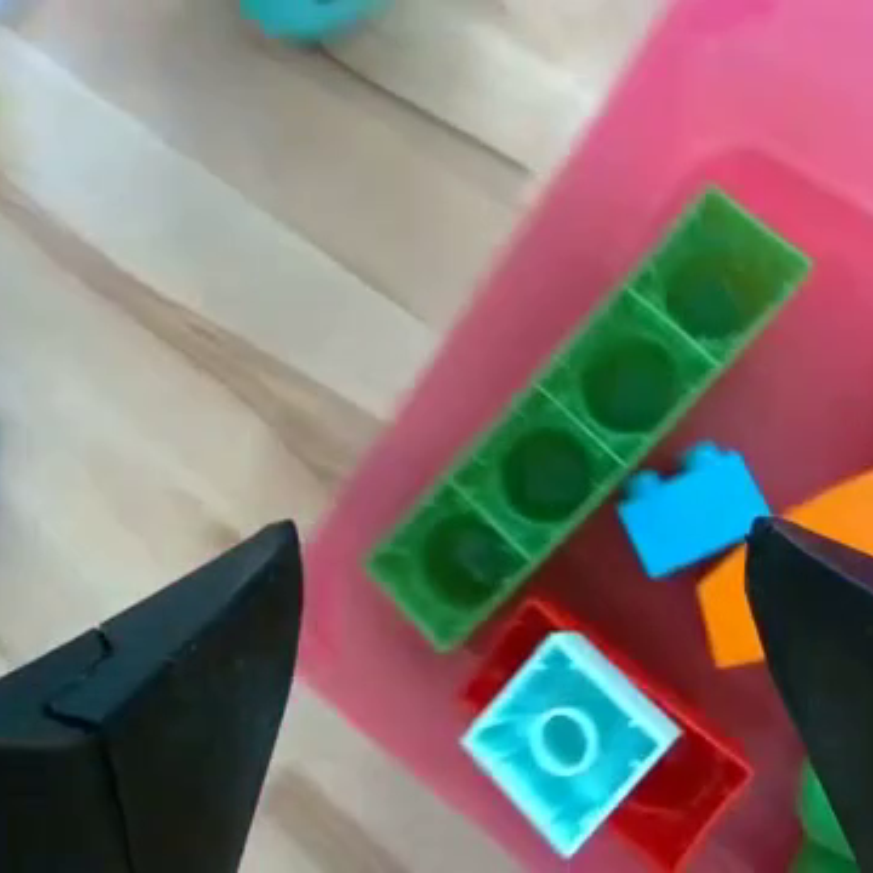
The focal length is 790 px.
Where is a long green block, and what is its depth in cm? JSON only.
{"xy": [585, 418], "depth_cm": 19.6}
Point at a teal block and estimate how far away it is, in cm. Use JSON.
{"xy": [561, 719], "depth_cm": 16.6}
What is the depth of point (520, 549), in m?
0.19
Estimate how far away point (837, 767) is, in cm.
8.6
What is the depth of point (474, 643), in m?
0.23
